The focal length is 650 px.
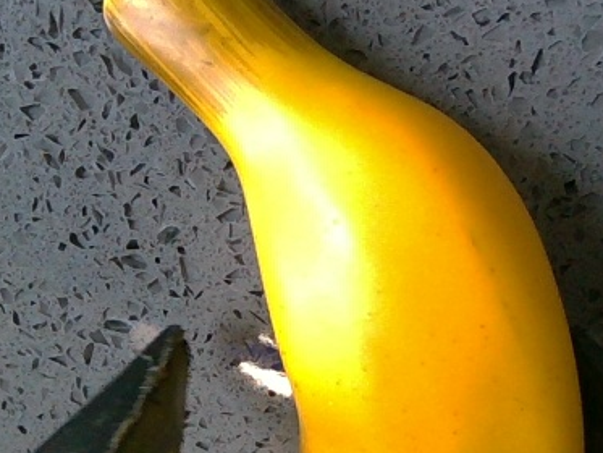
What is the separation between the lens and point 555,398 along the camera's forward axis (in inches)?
2.77

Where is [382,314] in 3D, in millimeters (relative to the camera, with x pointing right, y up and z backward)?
(9, -10, -71)

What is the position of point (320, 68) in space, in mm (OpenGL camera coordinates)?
(2, 19, -77)

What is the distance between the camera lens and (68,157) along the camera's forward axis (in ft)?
0.331

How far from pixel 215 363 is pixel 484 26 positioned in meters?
0.068

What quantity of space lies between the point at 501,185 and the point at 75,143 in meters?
0.064

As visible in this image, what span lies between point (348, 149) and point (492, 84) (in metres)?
0.031

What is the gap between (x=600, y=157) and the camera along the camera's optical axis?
0.091 metres

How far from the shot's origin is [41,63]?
0.097 meters

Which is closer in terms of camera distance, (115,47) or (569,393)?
(569,393)

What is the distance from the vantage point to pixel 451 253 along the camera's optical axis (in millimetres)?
69

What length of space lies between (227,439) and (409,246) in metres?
0.062

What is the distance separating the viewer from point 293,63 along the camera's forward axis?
0.253ft

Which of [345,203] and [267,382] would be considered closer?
[345,203]

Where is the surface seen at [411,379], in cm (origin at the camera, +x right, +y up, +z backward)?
(1.2, -1.7, -7.0)

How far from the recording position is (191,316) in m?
0.107

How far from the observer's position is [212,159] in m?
0.098

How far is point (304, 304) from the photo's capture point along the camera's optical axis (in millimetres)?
76

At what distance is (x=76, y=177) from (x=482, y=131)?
63 millimetres

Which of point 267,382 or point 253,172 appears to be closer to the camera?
point 253,172

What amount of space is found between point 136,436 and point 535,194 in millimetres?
64
